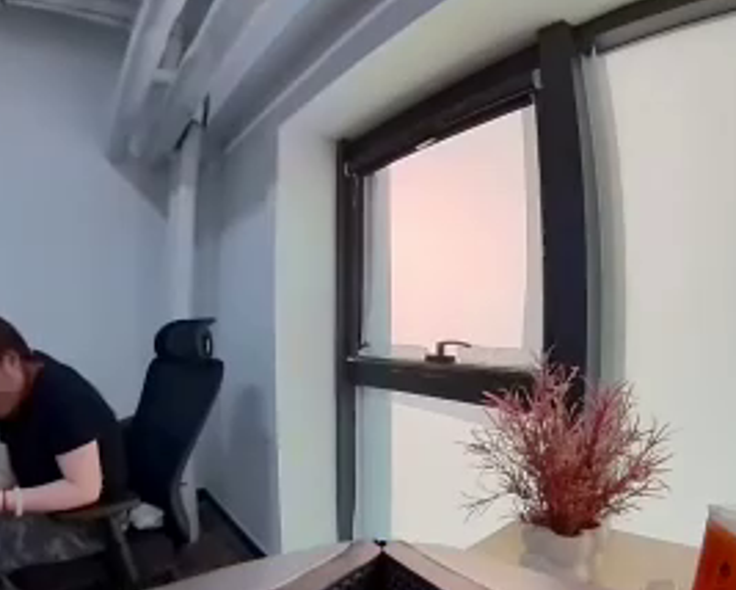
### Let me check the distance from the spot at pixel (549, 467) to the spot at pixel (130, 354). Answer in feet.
Around 7.4 ft

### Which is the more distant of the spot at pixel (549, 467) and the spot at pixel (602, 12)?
The spot at pixel (602, 12)

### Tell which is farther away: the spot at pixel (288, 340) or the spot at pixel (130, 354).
The spot at pixel (130, 354)

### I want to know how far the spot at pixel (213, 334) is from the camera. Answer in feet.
Around 6.9 ft

